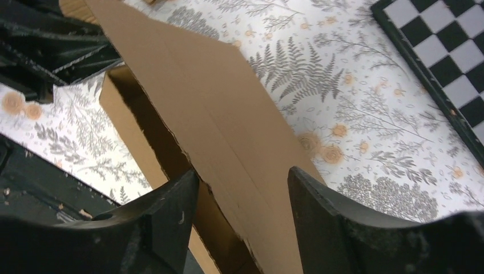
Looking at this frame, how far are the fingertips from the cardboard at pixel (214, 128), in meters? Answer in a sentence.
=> Measured from the fingertips, the cardboard at pixel (214, 128) is 0.037 m away.
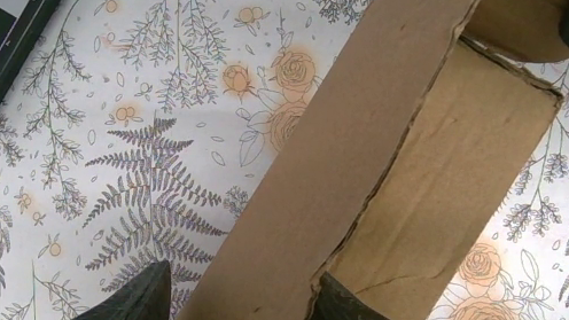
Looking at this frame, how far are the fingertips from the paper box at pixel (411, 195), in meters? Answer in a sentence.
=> Measured from the fingertips, the paper box at pixel (411, 195) is 0.055 m away.
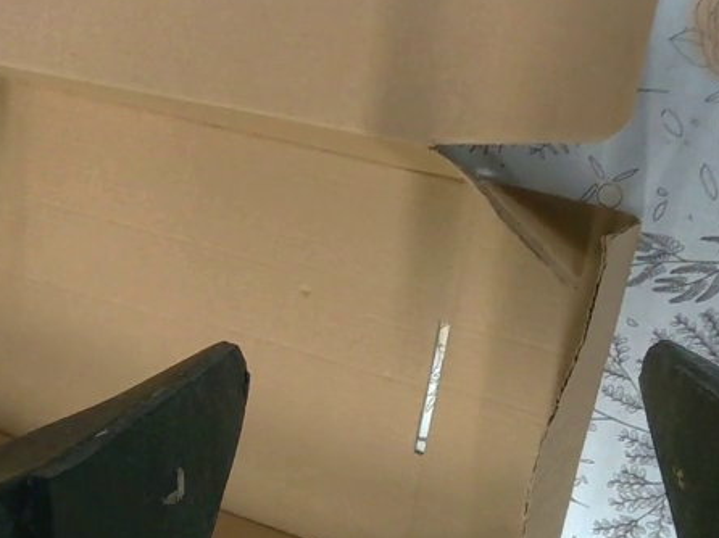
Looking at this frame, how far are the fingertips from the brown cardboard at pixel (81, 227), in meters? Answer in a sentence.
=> Measured from the fingertips, the brown cardboard at pixel (81, 227) is 0.253 m away.
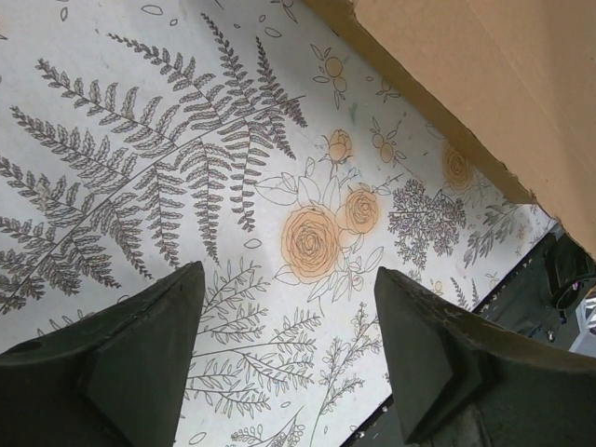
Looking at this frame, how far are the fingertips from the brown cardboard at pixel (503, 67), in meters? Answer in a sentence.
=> Measured from the fingertips, the brown cardboard at pixel (503, 67) is 0.158 m away.
